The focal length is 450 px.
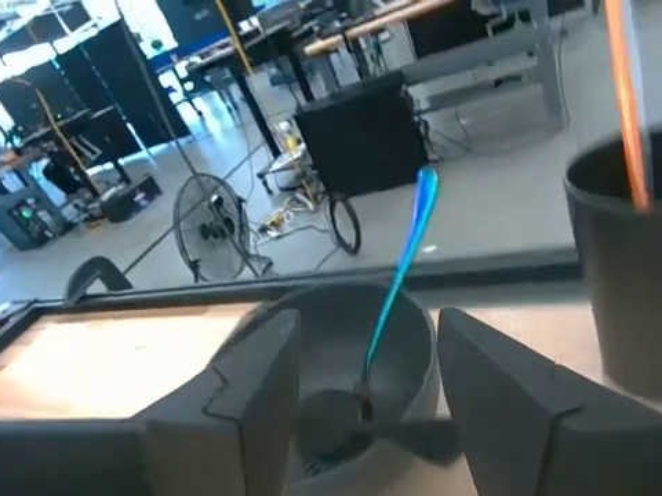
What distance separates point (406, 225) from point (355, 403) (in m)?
1.941

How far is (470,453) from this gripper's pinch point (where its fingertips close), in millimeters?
35

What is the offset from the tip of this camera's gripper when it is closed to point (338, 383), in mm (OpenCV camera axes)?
(-5, 73, 195)

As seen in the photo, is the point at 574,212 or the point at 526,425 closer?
the point at 526,425

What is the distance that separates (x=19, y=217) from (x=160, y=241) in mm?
2198

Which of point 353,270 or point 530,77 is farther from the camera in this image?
point 530,77

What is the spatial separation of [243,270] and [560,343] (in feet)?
6.954

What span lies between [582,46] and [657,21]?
0.460m

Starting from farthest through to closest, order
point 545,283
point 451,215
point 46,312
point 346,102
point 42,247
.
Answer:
point 42,247
point 346,102
point 451,215
point 46,312
point 545,283

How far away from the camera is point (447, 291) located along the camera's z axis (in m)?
0.381

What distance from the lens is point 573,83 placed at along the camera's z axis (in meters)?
2.774

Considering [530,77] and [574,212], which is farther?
[530,77]

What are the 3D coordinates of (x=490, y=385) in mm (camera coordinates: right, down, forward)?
(28, 24, 79)

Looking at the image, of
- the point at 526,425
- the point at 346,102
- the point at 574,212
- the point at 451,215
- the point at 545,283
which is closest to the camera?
the point at 526,425

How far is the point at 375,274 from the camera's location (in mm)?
418

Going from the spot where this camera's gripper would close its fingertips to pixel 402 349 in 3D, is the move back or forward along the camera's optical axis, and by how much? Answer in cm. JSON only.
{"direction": "forward", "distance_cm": 17.3}

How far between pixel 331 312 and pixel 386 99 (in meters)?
2.156

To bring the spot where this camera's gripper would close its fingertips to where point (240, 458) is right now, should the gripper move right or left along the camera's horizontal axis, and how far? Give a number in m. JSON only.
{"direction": "left", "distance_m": 0.022}

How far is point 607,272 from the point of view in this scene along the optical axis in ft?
0.679

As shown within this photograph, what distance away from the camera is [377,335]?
280 mm

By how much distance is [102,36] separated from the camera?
4.418 metres

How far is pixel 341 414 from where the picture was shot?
11.04 inches

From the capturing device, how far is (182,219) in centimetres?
202.0

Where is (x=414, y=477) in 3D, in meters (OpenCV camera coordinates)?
(0.048, 0.131, 0.254)

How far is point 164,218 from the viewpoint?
12.126 feet

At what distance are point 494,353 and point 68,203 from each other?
17.419ft

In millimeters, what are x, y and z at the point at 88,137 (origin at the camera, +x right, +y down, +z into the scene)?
(-2452, -1124, 4520)
